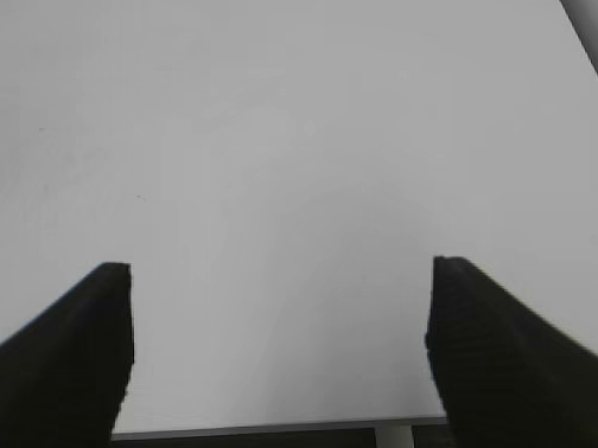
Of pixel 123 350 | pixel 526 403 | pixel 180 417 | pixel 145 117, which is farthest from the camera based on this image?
pixel 145 117

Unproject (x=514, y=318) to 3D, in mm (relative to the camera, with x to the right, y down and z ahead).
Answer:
(34, 15, 94)

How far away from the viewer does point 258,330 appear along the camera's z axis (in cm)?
35.2

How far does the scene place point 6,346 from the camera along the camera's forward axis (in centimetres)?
8.7

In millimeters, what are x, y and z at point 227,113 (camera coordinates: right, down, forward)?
(-55, -85, 439)

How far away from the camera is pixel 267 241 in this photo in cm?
38.2

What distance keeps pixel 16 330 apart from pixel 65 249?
5.7 cm

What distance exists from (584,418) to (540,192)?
1.167ft

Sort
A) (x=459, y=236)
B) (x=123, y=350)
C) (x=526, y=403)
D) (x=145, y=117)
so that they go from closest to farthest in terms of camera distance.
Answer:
(x=526, y=403) < (x=123, y=350) < (x=459, y=236) < (x=145, y=117)

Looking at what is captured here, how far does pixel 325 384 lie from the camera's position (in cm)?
33.6

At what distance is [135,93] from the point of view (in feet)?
1.489

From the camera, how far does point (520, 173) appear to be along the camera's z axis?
405mm

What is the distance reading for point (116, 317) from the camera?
0.109m

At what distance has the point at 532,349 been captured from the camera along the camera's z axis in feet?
0.281

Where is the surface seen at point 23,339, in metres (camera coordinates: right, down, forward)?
(-0.041, 0.017, 0.089)

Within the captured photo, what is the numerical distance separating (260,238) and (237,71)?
6.15 inches

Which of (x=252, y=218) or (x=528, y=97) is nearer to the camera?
(x=252, y=218)

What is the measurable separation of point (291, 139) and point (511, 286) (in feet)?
0.588

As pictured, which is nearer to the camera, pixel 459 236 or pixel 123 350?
pixel 123 350

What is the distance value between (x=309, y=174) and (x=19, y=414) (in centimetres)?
34.1

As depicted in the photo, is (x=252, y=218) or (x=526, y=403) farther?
(x=252, y=218)

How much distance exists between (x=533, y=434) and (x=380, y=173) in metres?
0.335

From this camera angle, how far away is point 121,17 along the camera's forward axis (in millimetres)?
503
